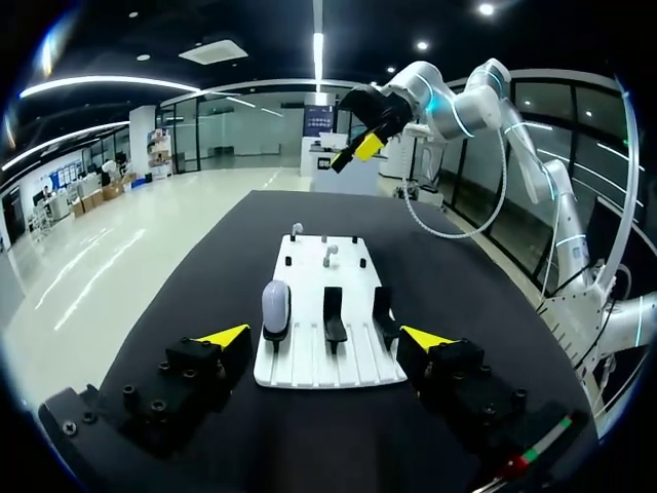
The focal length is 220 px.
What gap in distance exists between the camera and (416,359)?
8.9 cm

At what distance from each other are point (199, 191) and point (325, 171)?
2.277 meters

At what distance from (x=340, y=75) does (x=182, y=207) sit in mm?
4188

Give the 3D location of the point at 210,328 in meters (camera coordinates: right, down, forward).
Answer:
(-0.144, 0.093, 0.217)

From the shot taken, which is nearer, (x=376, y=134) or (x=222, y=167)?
(x=376, y=134)

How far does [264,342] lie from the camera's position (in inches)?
8.06

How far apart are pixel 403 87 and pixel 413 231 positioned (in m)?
0.339

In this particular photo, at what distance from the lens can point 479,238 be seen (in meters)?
2.263

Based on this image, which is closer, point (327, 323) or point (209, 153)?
point (327, 323)

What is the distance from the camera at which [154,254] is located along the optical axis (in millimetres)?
1515

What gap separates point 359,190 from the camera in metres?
2.613

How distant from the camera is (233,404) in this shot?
14.3cm

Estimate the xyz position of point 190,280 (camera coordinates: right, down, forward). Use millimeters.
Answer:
(-222, 48, 285)

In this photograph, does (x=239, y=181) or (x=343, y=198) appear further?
(x=239, y=181)

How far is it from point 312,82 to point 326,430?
5.403 m

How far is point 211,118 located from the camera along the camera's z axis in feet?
13.176

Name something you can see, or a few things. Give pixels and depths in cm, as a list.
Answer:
- stand (273, 333): 19.1 cm

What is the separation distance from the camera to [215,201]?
8.807ft
